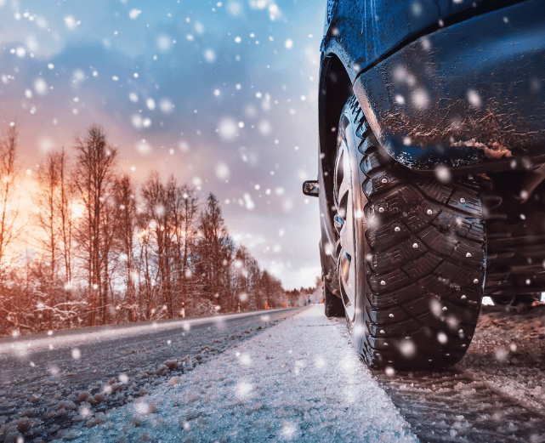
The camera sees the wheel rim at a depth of seventy-five centimetres.
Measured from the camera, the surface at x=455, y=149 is fifty-four centimetres away.
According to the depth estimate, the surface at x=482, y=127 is fifty-three centimetres from the camera.
